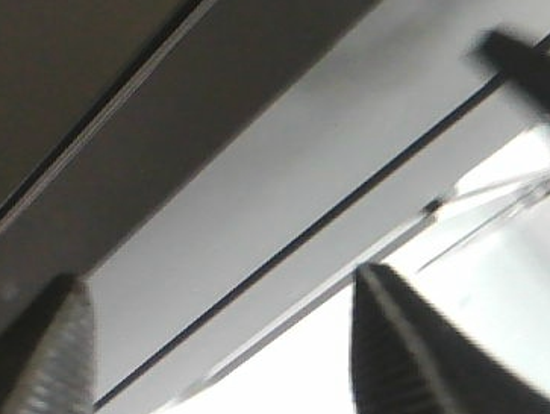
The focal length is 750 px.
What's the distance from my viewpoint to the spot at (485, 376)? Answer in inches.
It's 3.5 inches away.
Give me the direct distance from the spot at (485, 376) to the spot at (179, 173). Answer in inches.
It comes to 5.4 inches.
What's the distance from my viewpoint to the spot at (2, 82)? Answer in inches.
The camera is 6.4 inches from the spot at (2, 82).
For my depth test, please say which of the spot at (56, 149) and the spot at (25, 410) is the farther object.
Farther: the spot at (56, 149)
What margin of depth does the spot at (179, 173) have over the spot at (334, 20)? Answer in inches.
It's 1.1 inches deeper.
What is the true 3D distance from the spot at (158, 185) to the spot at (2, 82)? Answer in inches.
Approximately 2.4 inches.
